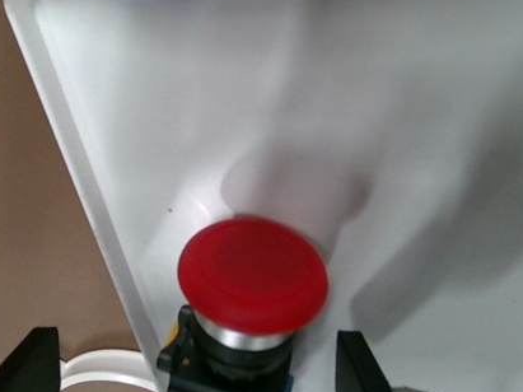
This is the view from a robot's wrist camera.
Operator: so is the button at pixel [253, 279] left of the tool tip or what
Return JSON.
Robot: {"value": false}
